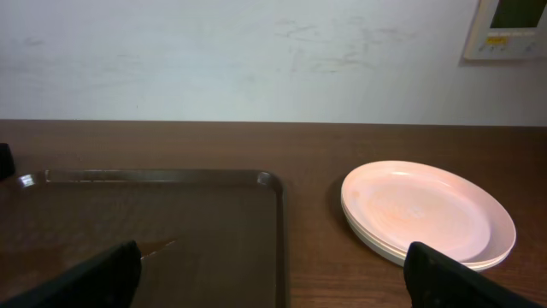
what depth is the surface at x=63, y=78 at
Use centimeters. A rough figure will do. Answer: It's roughly 60 cm from the lens.
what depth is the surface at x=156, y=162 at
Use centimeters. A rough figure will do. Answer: It's roughly 47 cm from the lens.
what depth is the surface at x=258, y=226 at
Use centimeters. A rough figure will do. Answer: It's roughly 34 cm from the lens.
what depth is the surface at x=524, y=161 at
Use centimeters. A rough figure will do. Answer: It's roughly 48 cm from the lens.
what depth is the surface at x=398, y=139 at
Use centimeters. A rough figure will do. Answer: It's roughly 56 cm from the lens.
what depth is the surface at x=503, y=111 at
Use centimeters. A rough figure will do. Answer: It's roughly 59 cm from the lens.
